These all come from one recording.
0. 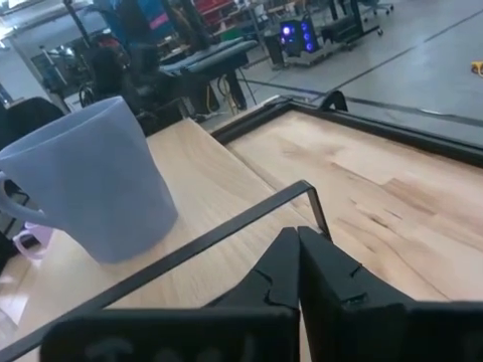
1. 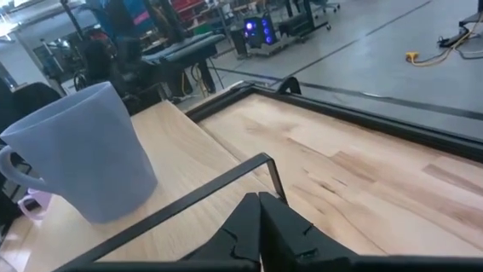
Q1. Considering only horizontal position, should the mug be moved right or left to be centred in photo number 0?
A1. right

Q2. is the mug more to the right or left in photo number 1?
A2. left

